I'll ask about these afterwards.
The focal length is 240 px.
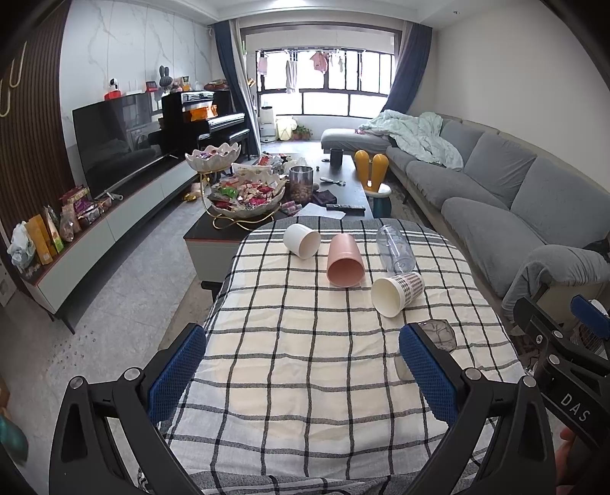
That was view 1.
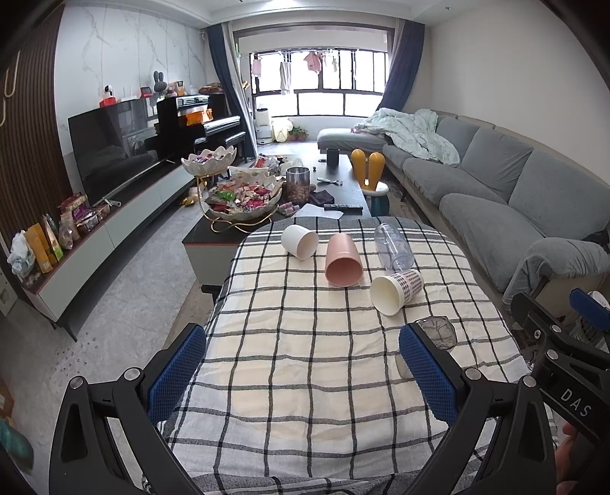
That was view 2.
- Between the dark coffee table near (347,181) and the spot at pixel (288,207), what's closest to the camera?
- the spot at pixel (288,207)
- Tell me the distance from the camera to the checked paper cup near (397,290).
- 36.9 cm
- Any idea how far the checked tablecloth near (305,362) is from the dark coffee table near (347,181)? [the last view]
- 108.6 cm
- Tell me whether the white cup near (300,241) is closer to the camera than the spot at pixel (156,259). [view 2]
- yes
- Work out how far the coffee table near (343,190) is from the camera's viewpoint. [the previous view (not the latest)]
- 110.6 cm
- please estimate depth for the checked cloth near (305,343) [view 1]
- 36.8 cm
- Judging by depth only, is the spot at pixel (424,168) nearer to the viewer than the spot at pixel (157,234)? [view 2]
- yes
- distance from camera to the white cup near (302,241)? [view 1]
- 50.0 cm
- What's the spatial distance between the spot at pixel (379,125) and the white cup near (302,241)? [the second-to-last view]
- 270.8 cm
